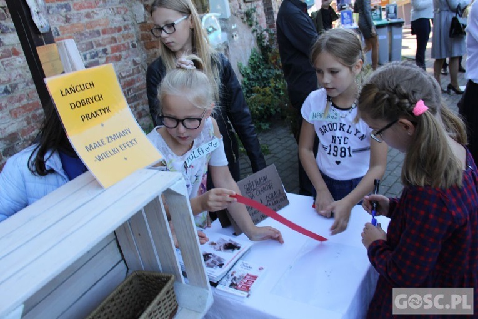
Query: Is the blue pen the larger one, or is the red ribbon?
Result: Larger one: the red ribbon.
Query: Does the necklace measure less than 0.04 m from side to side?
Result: no
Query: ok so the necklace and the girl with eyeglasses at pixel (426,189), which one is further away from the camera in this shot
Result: The necklace is farther.
